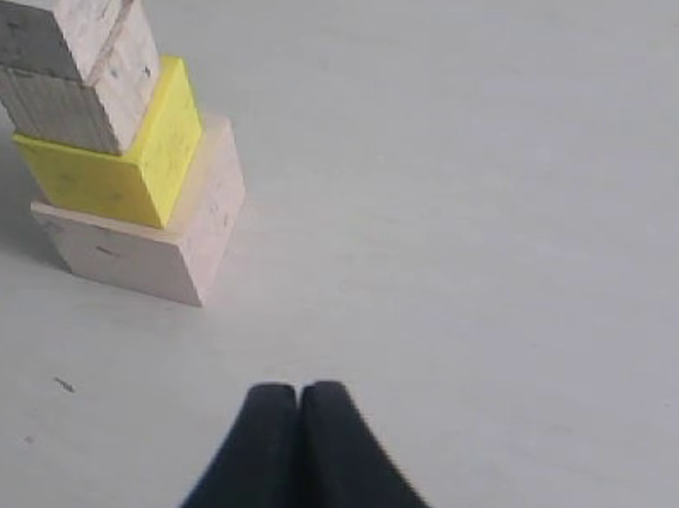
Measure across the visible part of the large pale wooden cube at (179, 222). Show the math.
Real span ≈ 10.6 cm
Edges: (76, 274), (243, 191)
Span in pixels = √((243 − 76)² + (274 − 191)²) = 186 px
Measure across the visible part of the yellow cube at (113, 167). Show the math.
Real span ≈ 8.3 cm
Edges: (49, 200), (201, 122)
Span in pixels = √((201 − 49)² + (200 − 122)²) = 171 px
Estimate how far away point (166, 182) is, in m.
0.396
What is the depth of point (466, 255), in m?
0.477
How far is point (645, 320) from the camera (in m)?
0.448
